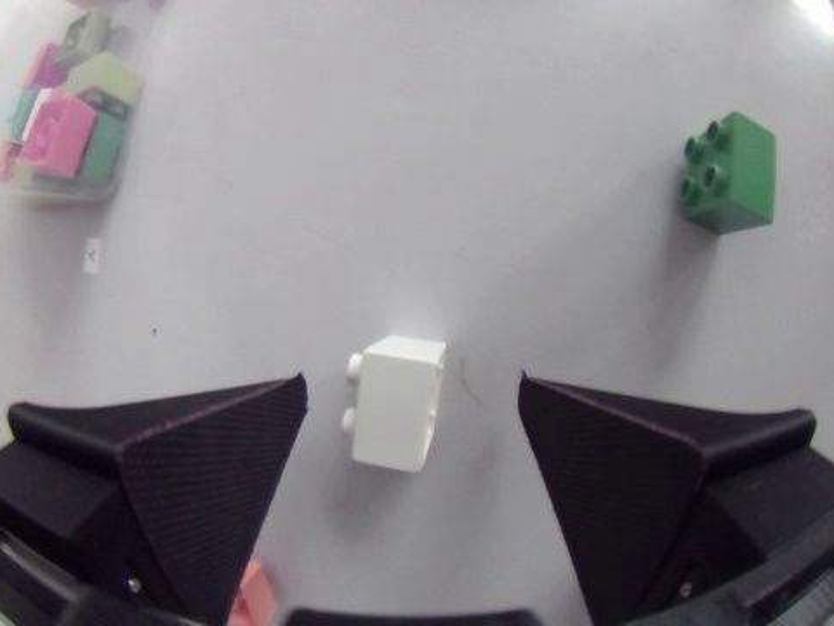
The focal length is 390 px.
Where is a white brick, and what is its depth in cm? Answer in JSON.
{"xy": [398, 404], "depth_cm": 9.5}
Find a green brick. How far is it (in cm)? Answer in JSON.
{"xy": [730, 171], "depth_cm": 8.2}
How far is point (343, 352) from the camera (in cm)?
13.0
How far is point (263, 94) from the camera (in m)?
0.136
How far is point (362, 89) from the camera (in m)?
0.130
